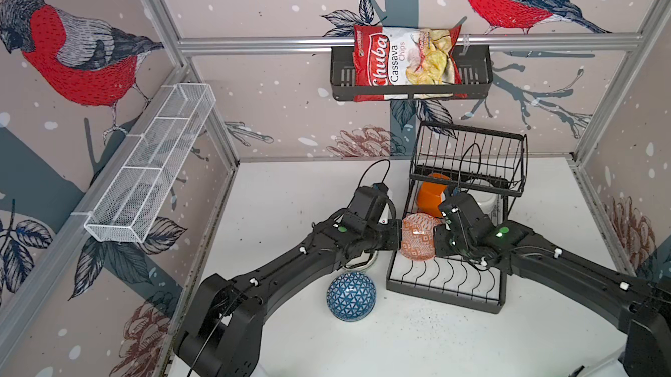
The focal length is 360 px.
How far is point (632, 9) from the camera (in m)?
0.895
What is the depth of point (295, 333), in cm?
86.2
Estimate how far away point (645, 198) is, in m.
0.961
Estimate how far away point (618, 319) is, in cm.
46.5
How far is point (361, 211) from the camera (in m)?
0.672
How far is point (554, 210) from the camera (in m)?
1.098
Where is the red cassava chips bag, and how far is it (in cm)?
(383, 56), 87.9 cm
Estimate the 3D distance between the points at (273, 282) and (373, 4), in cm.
72.4
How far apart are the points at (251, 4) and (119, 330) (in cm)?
79.6
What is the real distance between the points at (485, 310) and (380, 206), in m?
0.405
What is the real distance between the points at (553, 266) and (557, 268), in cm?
0.6
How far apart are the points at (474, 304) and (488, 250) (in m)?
0.347
